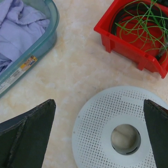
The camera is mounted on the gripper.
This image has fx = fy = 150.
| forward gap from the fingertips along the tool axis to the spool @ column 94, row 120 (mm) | 50 |
